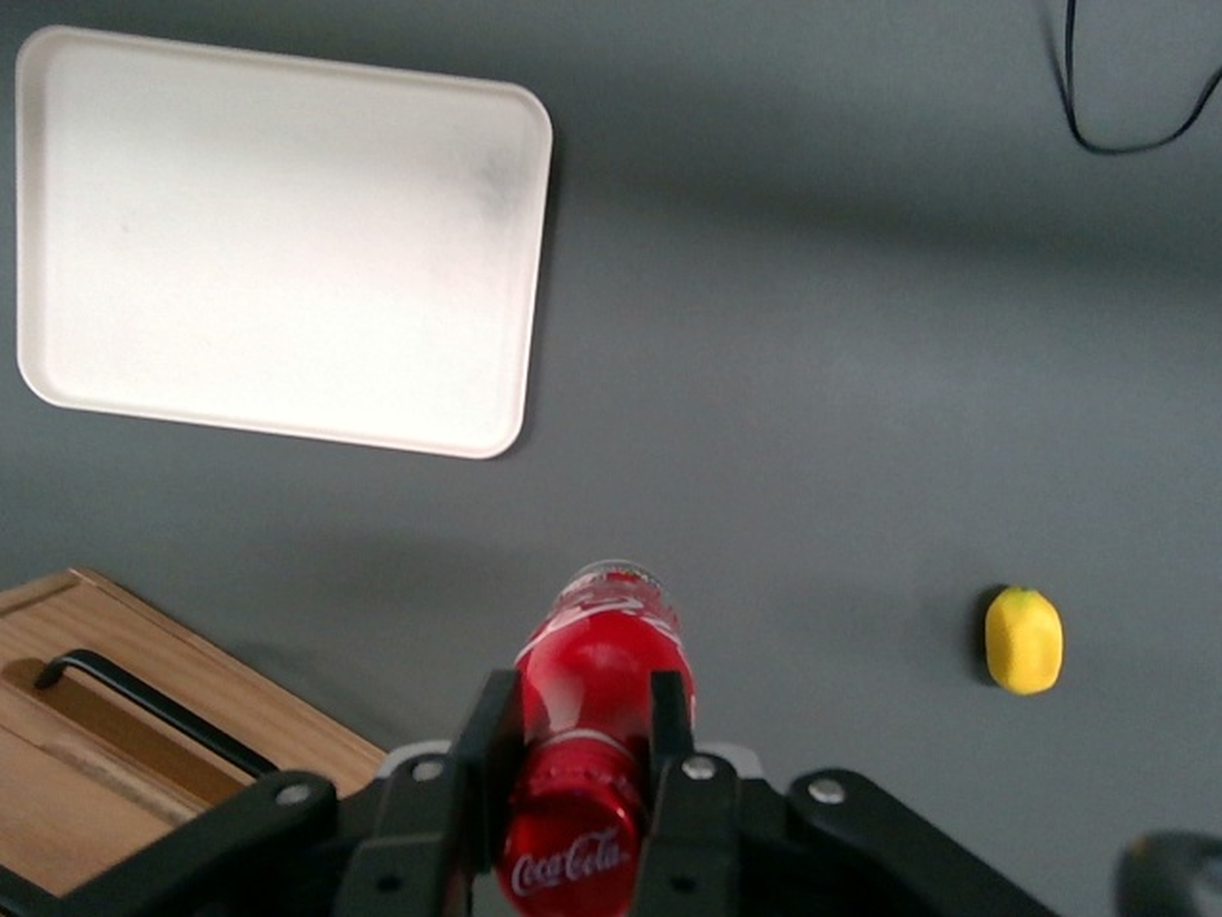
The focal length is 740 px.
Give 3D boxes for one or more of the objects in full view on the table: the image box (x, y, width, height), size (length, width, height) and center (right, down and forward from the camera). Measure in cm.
yellow toy fruit: [985, 586, 79, 109], [7.7, 4.7, 4.8], [30.8, 13.5, 55.4] cm

